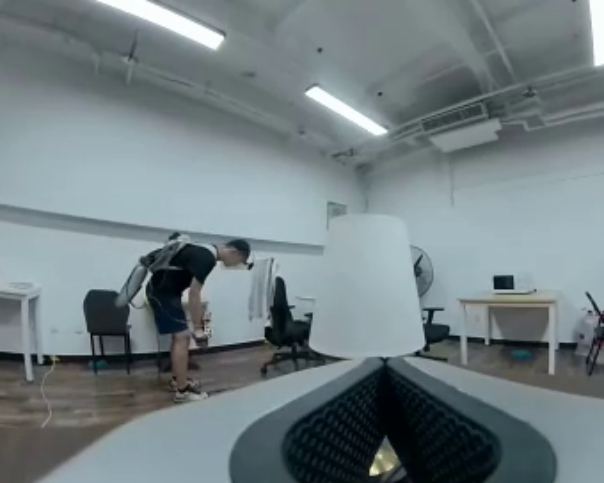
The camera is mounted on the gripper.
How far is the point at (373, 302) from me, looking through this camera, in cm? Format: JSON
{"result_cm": 31}
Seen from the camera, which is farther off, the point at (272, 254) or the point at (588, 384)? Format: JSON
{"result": "point at (272, 254)"}
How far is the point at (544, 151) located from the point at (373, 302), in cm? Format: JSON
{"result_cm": 411}
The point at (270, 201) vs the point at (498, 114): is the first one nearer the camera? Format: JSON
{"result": false}
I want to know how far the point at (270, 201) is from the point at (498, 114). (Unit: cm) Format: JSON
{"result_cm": 360}
